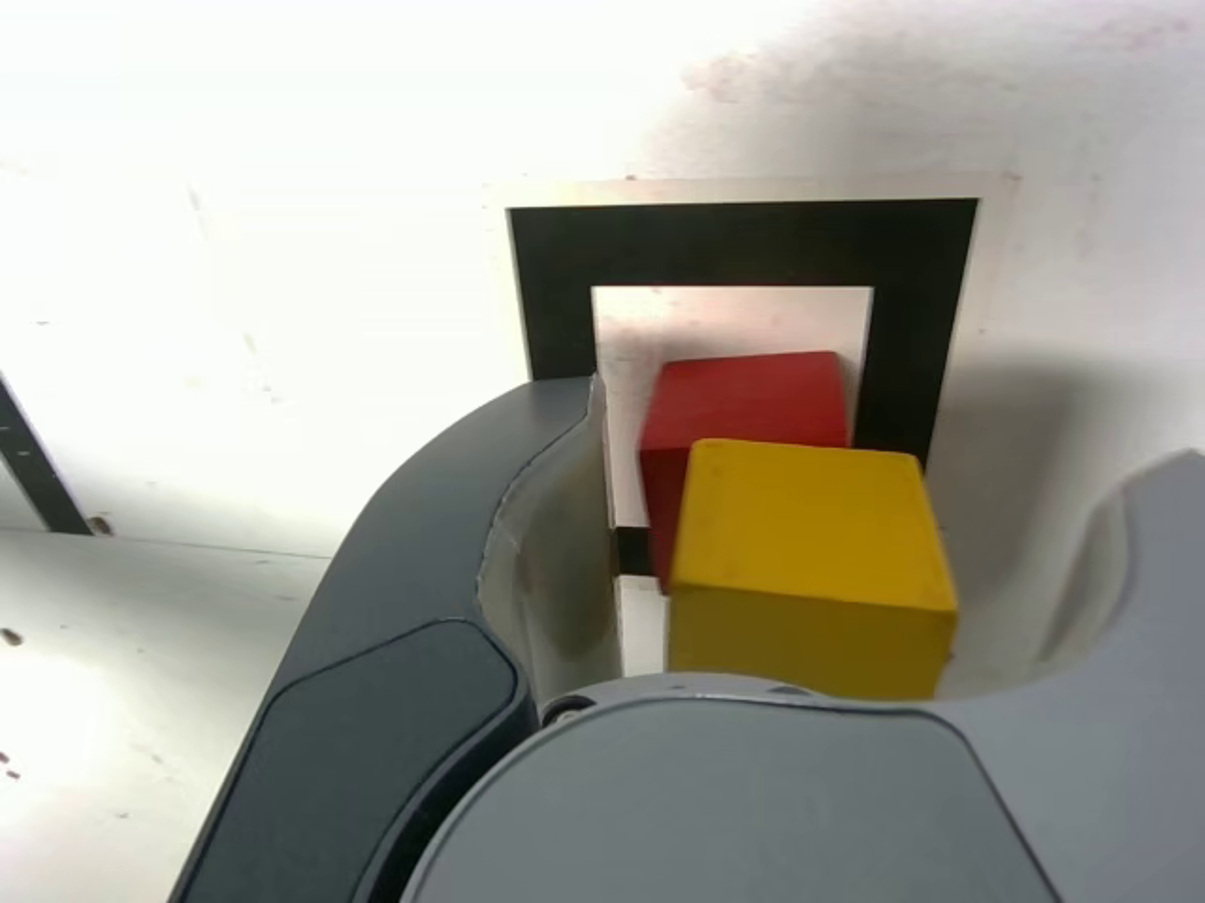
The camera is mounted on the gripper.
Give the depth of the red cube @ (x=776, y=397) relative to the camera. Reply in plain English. The red cube @ (x=776, y=397) appears at a camera distance of 0.153 metres.
